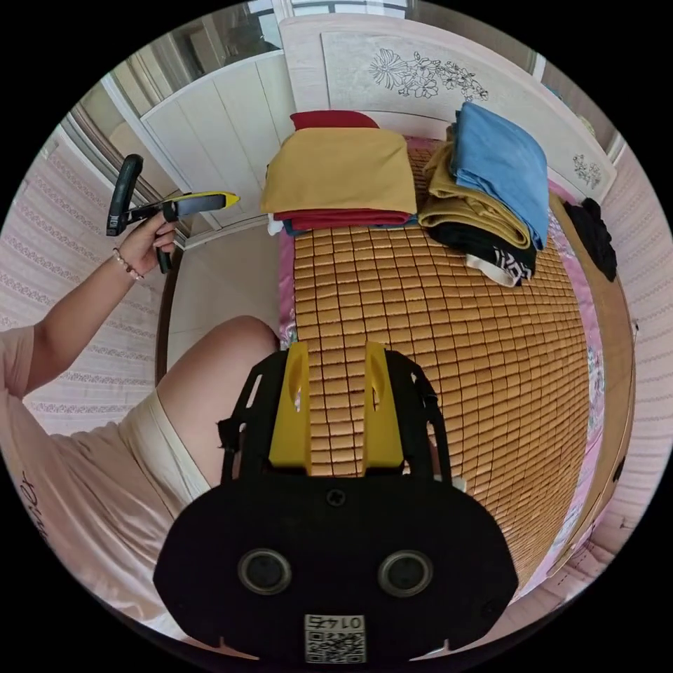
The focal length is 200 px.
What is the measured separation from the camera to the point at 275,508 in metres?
0.040

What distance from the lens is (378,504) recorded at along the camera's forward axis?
42 millimetres

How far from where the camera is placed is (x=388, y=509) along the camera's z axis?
40 mm

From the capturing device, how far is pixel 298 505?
0.136 ft

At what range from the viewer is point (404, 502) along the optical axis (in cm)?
4.1

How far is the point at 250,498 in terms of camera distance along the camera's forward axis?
0.138 ft

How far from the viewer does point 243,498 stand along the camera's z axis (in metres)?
0.042

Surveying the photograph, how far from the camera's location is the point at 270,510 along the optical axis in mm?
40
